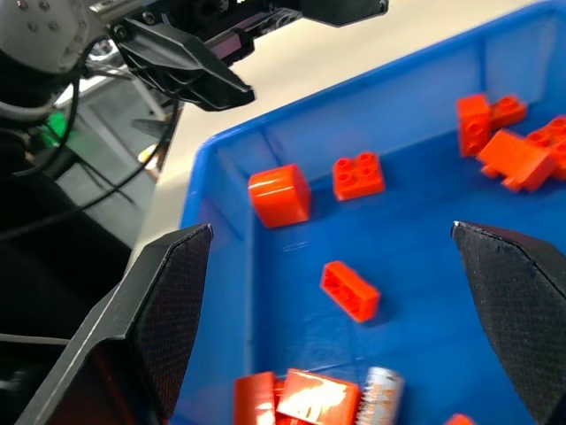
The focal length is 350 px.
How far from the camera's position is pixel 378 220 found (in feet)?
0.695

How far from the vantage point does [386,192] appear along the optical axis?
0.225 metres

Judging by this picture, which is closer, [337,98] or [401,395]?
[401,395]

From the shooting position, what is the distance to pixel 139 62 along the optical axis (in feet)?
0.457

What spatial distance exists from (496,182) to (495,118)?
0.170ft

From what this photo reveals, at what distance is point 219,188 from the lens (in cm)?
23.6

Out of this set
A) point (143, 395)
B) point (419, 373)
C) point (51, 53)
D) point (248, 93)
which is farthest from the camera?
point (51, 53)

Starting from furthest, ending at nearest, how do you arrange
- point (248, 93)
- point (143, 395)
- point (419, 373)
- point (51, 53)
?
1. point (51, 53)
2. point (419, 373)
3. point (248, 93)
4. point (143, 395)

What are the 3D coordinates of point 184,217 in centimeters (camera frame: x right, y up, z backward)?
(-5.6, -0.3, -20.5)

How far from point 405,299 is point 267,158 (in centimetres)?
13.6

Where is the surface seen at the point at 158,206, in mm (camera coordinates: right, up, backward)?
(-117, 5, -339)

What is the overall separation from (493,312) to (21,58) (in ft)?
0.828

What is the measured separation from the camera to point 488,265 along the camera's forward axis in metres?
0.084

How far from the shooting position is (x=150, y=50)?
0.133 meters

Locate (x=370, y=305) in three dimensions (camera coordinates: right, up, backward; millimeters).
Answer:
(44, -45, -168)

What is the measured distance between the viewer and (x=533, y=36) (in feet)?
0.671

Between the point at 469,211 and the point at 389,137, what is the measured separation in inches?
3.18

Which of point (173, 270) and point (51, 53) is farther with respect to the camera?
point (51, 53)

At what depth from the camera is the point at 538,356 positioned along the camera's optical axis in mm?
67

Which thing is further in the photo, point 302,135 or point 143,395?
point 302,135

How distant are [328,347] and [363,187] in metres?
0.105

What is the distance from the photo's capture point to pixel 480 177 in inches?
8.00

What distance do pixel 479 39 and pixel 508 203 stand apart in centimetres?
10.5
